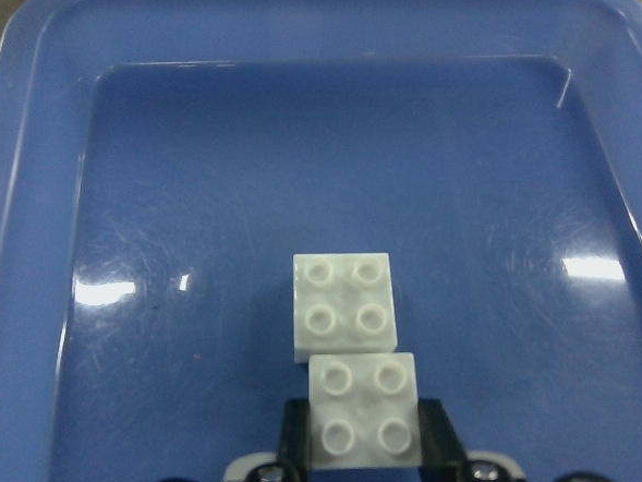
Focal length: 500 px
> Which is nearer in depth, the spot at (470, 464) or the spot at (3, 450)?
The spot at (470, 464) is nearer.
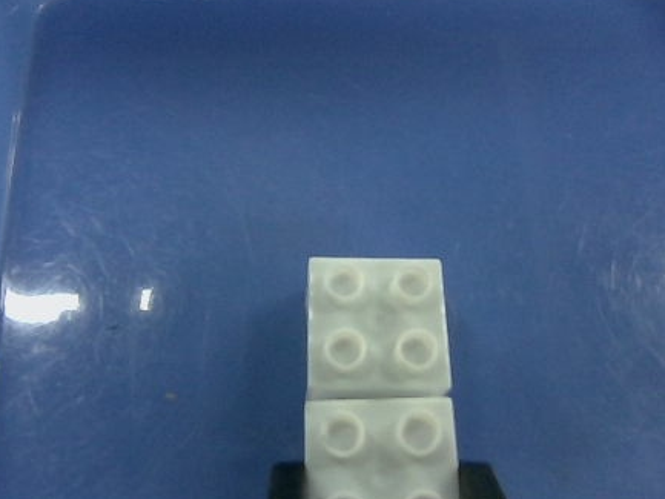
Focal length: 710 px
> Which is nearer in depth, the spot at (231, 76) or the spot at (604, 495)?
The spot at (604, 495) is nearer.
